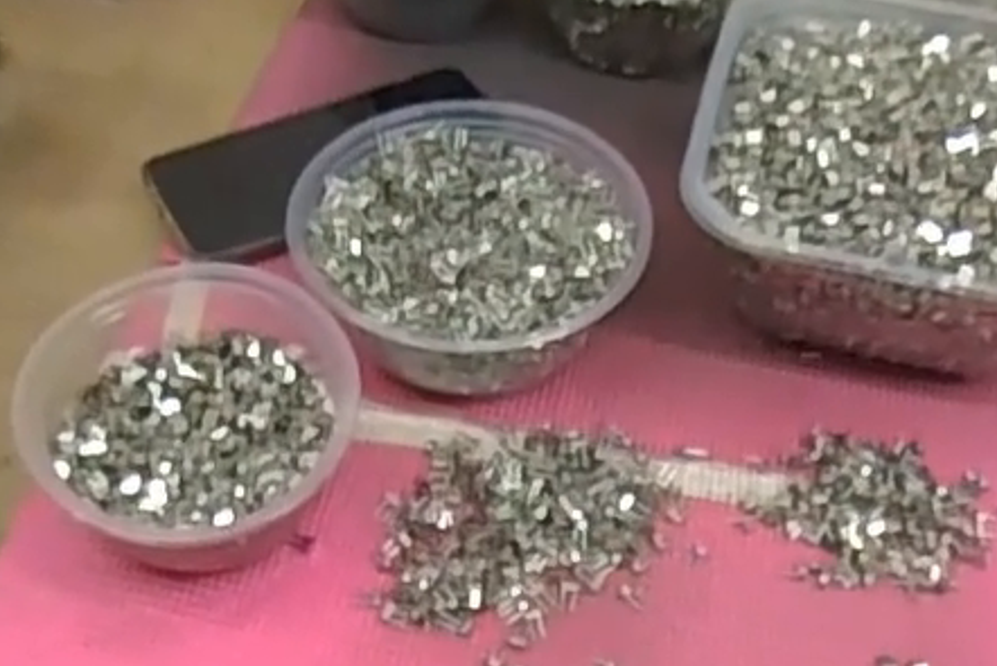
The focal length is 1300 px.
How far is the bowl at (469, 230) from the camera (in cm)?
52.3
